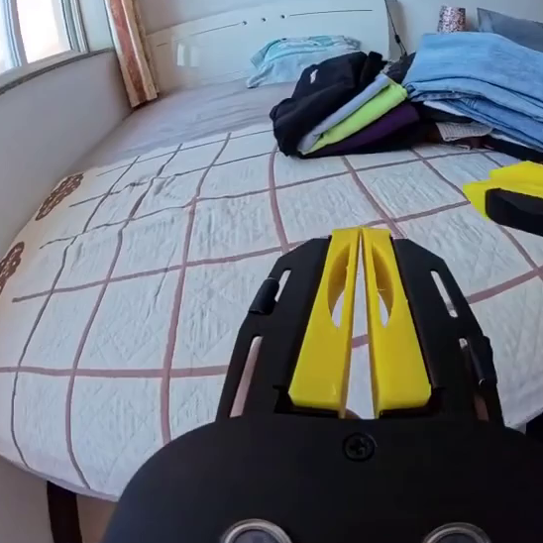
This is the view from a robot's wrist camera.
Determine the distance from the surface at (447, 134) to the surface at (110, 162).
1.382 meters
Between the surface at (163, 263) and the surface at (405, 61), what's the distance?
0.913 meters
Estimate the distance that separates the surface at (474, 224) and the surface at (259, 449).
0.551 meters
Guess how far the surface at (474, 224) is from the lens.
0.428 meters
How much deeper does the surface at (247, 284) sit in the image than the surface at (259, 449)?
0.427 meters
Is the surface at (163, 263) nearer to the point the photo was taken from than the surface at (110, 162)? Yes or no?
yes
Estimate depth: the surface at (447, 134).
0.613 meters
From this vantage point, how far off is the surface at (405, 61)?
0.652 meters
